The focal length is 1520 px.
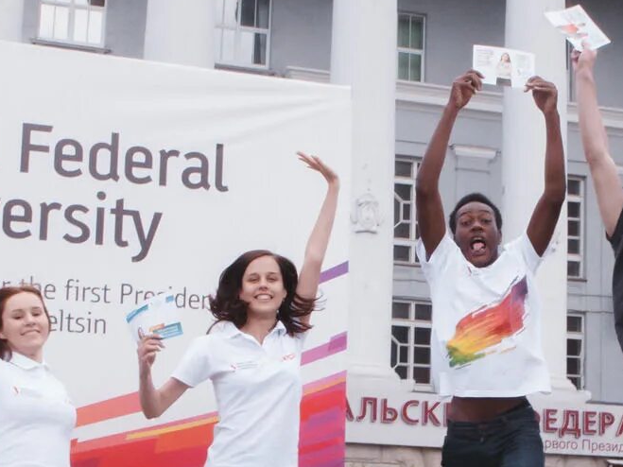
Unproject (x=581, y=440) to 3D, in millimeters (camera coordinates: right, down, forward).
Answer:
(5390, 4119, 29821)

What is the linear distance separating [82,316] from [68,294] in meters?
0.14

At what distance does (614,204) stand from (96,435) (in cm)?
317

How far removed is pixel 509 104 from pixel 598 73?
669 centimetres

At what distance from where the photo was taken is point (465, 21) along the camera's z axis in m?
35.8

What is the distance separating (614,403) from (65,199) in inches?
959

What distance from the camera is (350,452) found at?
92.9ft

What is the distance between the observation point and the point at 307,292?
28.5 ft

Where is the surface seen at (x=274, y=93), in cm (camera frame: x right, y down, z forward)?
(-21, -83, 911)

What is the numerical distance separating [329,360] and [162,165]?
4.83 feet

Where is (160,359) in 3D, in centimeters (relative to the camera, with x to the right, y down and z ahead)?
(-84, 71, 855)

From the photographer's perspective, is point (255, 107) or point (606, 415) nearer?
point (255, 107)

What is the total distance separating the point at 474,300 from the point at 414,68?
28340 millimetres

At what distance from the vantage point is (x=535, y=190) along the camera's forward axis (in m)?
30.1

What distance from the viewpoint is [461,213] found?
7.48m

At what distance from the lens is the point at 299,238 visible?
8.92 metres

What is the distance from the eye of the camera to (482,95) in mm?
34879

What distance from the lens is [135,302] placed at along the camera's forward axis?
8.61 m

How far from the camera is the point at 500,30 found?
36.2m

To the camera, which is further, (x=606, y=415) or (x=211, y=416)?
(x=606, y=415)
